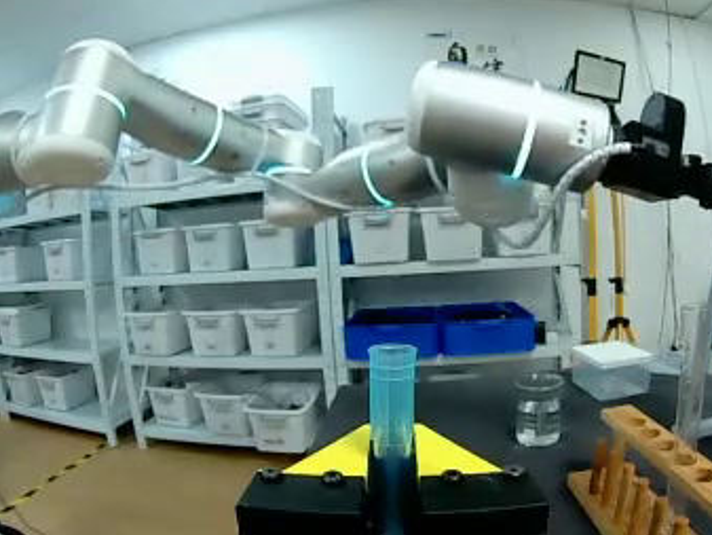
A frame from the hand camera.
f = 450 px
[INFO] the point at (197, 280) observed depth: 211.7 cm
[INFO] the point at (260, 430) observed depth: 195.6 cm
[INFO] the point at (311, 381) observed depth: 227.4 cm
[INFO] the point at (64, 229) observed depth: 272.9 cm
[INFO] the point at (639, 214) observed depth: 225.0 cm
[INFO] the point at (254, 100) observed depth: 203.7 cm
